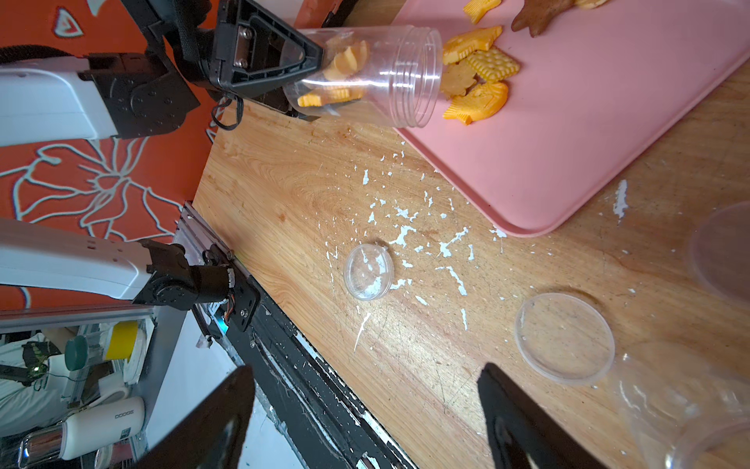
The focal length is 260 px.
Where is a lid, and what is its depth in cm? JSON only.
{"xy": [563, 334], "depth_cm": 21.6}
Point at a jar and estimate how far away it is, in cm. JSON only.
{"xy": [376, 83], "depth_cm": 19.6}
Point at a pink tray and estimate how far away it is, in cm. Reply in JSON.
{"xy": [623, 64], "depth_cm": 21.5}
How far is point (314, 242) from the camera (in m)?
0.40
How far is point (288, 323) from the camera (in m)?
0.41
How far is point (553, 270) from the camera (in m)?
0.23
